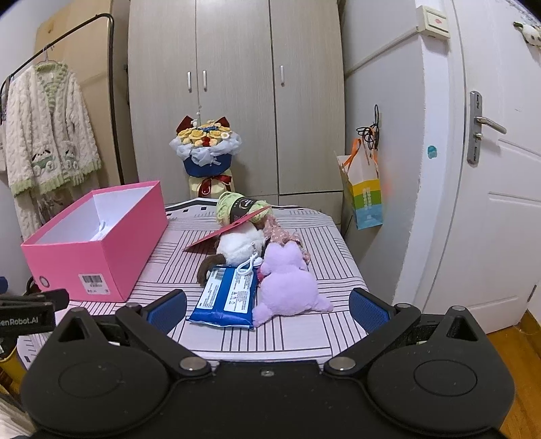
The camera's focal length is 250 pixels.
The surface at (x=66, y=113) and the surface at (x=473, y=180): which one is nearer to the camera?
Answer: the surface at (x=473, y=180)
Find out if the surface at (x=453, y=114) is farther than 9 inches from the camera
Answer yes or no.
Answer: yes
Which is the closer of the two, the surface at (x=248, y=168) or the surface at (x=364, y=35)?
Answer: the surface at (x=364, y=35)
